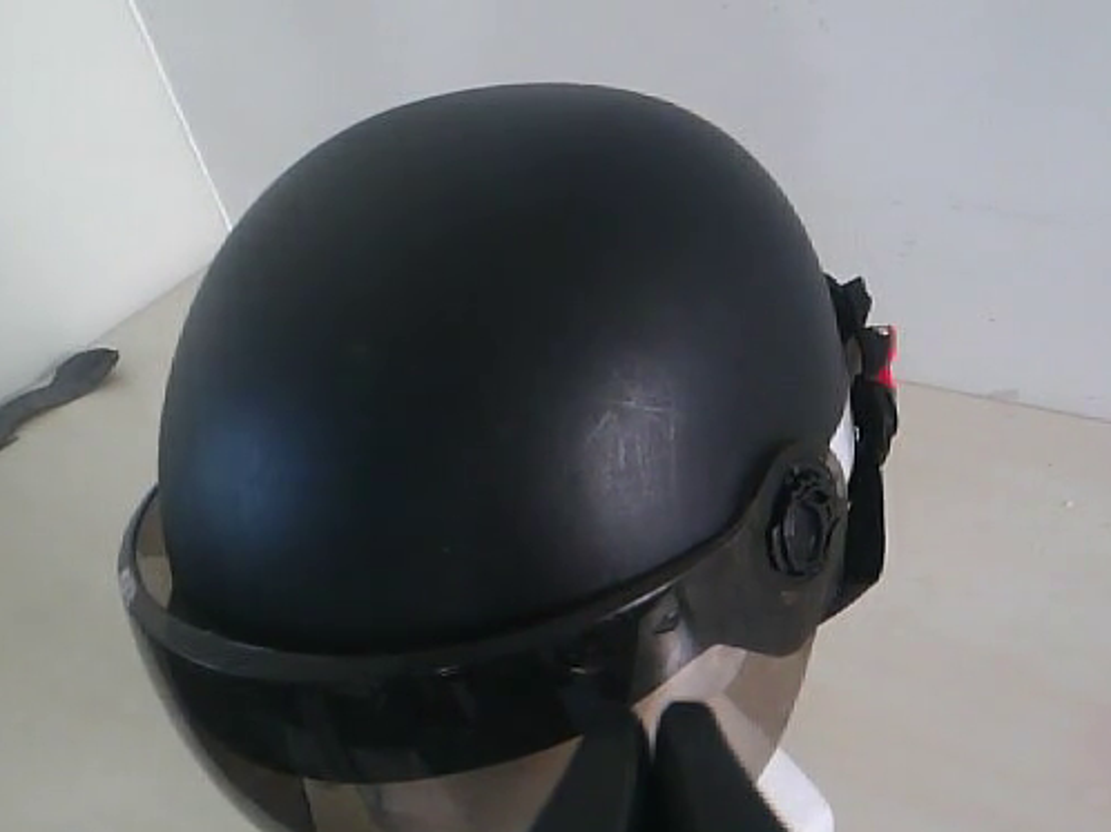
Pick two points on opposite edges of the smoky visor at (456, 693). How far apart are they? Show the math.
Physical span ≈ 18.4 cm
Edge pixels: (171, 712), (803, 670)
Span in pixels = √((803 - 171)² + (712 - 670)²) = 633 px
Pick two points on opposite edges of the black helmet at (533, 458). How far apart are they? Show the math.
Physical span ≈ 26.4 cm
Edge pixels: (139, 641), (865, 304)
Span in pixels = √((865 - 139)² + (641 - 304)²) = 800 px
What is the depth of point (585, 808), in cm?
9.2
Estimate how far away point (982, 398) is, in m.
0.83
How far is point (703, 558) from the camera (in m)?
0.28
